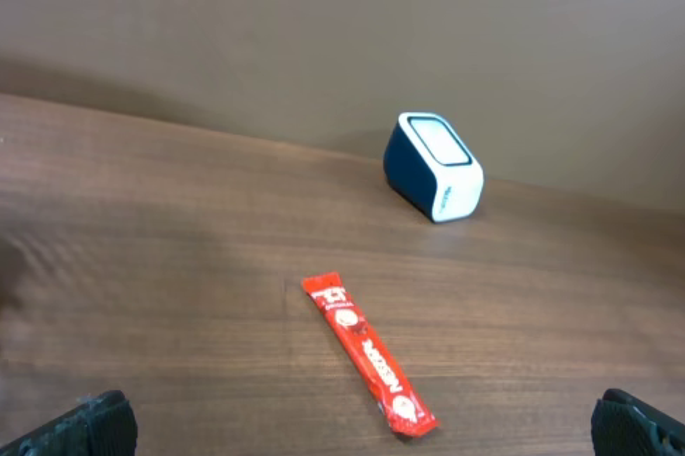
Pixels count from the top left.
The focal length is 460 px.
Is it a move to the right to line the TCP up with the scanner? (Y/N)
Y
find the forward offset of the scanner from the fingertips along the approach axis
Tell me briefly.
The scanner is 437 mm ahead.
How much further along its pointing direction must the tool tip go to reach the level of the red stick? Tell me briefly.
Approx. 175 mm.
